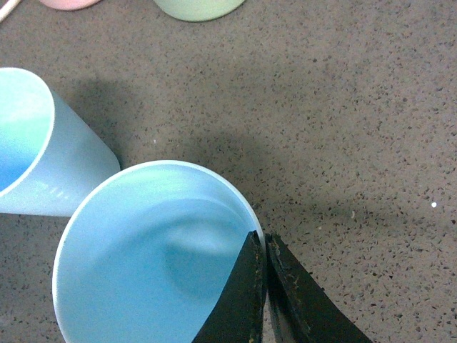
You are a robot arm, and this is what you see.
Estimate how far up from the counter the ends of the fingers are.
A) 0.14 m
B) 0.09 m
B
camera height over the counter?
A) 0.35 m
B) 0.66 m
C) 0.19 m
C
